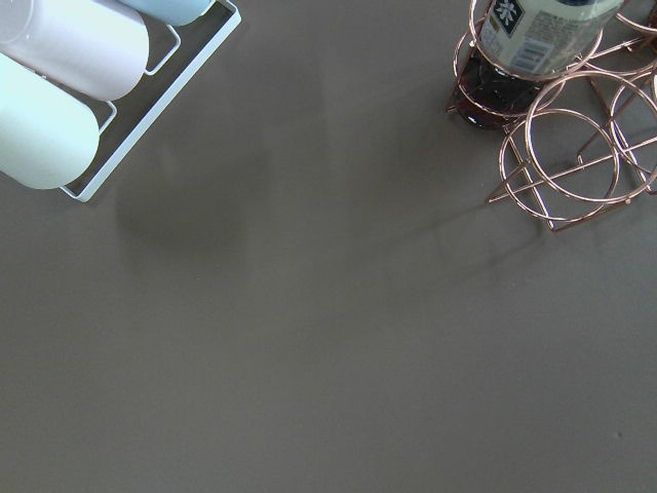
**Quick one: the spot at pixel (513, 41) or the spot at pixel (175, 301), which is farther out from the camera?**
spot at pixel (175, 301)

**Estimate the camera's range to the spot at pixel (372, 149). Use centimetres.**
43.0

**So how far away from us is the spot at pixel (356, 129) in this picture? Use centimetres.**
43.3

**In this picture, how far from the camera is the spot at pixel (622, 334)? Use centimetres.**
39.4

**What's the depth of the spot at pixel (24, 222) in this frame? Use centimetres.**
44.0

**Is the spot at pixel (520, 338) nearer than 20 cm to the camera or not? (Y/N)**
N.

